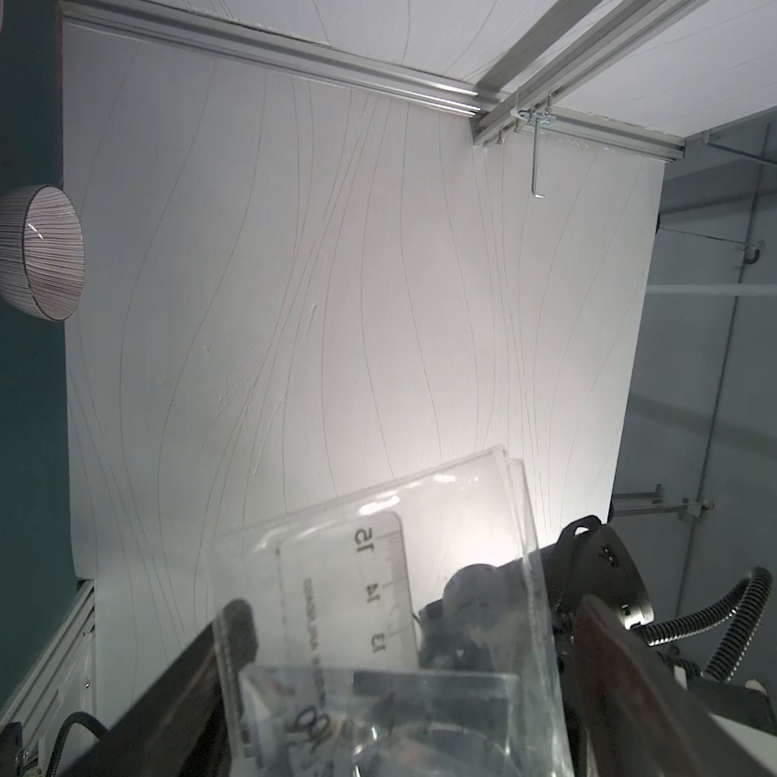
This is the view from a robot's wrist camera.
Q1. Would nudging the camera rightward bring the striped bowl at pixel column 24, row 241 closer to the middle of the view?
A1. no

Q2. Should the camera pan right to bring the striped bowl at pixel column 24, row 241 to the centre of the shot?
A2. no

